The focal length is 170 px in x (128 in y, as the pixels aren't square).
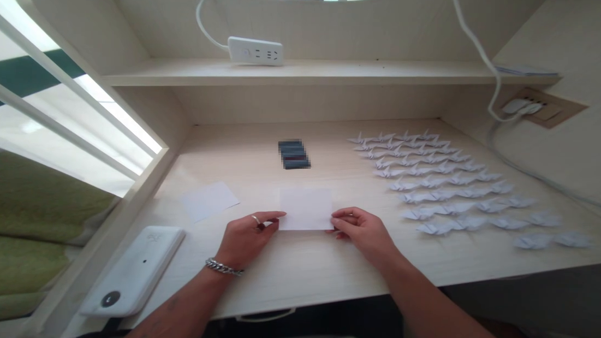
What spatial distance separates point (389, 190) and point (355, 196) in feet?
0.289

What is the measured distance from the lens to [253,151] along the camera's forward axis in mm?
525

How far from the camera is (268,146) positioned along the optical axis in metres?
0.560

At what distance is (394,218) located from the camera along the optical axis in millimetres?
352

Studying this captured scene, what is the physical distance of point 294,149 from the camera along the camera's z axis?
0.514 meters

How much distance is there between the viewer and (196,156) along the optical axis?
0.496 m

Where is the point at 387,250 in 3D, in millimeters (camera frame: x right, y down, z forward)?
(127, 158, 240)

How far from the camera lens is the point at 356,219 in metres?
0.301

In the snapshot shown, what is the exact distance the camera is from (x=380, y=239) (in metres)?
0.248

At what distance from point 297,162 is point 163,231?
1.116 ft

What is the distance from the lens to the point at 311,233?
30.3cm

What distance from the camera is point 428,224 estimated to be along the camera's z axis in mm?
331

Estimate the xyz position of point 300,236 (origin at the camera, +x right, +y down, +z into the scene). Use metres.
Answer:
(0.000, 0.161, 0.297)

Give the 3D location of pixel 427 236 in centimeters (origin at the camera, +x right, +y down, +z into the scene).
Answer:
(24.7, 17.5, 32.3)
